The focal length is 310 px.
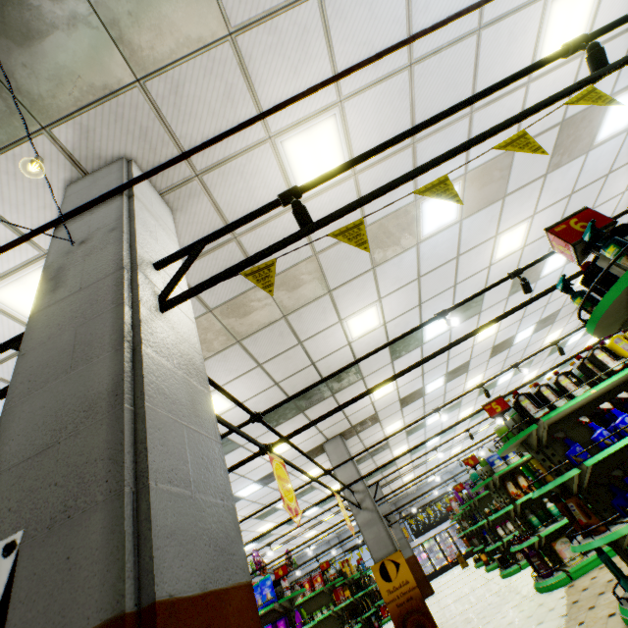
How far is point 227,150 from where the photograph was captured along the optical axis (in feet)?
10.9

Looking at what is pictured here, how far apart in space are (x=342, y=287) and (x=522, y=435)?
3.32 meters

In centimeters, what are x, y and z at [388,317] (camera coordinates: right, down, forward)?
(158, 7, 671)

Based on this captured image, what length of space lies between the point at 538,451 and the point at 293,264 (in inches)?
169

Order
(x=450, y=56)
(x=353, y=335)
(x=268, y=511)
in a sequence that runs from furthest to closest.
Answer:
(x=268, y=511), (x=353, y=335), (x=450, y=56)

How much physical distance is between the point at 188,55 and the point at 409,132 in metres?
2.07

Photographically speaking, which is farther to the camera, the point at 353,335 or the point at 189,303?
the point at 353,335

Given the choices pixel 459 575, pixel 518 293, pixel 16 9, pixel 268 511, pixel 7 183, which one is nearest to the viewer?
pixel 16 9

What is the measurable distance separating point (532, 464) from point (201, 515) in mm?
4705

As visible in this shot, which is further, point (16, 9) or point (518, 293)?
point (518, 293)

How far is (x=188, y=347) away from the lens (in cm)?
196

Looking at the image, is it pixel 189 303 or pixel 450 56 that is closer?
pixel 189 303

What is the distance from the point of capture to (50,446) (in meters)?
1.19

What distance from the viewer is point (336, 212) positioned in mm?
1890

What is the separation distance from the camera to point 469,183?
5023 millimetres

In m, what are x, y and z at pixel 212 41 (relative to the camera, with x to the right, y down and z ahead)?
(-0.88, -2.36, 2.72)

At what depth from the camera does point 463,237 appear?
5906mm

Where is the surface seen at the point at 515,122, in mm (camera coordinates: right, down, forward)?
(1234, -1174, 1921)

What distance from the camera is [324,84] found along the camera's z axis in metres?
2.50

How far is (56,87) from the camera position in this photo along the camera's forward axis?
2535mm

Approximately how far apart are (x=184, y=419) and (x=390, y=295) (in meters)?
5.26

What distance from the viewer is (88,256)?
6.59 feet

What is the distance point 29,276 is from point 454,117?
543cm
